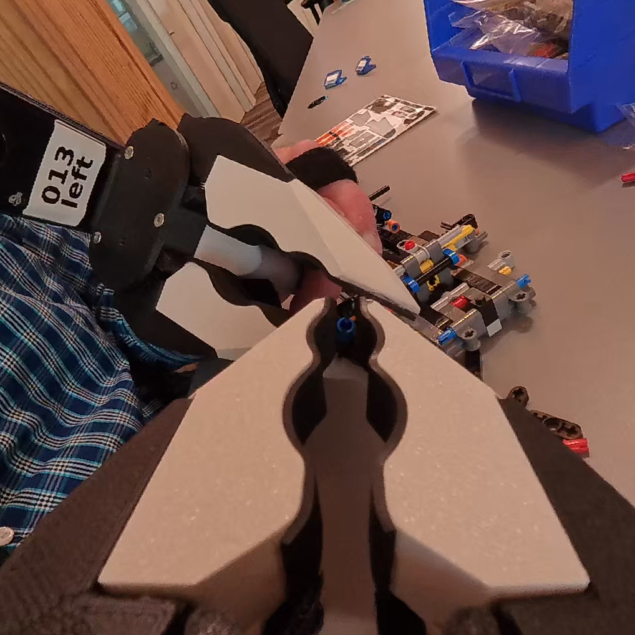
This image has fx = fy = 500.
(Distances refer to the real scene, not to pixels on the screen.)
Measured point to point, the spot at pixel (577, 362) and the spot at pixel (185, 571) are 196 mm apart.
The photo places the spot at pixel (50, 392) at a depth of 270 mm.
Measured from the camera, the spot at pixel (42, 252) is 355 mm away.
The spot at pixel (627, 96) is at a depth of 319 mm.
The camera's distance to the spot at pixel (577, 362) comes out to 210 mm.
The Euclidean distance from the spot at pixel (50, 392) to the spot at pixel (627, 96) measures 384 mm.
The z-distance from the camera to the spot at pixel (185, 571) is 64 mm.
